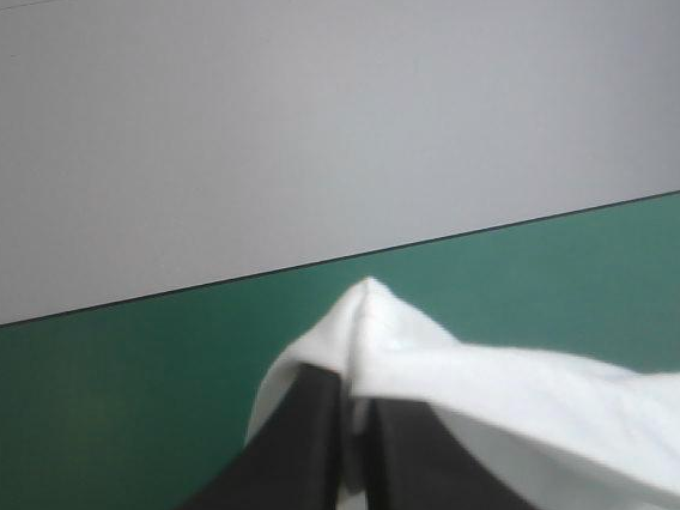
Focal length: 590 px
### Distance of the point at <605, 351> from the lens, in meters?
0.335 m

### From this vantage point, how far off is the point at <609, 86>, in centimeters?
45.6 cm

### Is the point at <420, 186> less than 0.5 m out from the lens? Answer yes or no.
yes

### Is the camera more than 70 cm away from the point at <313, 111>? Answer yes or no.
no

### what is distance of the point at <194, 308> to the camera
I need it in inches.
14.5 in

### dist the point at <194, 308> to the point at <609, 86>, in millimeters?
352 mm

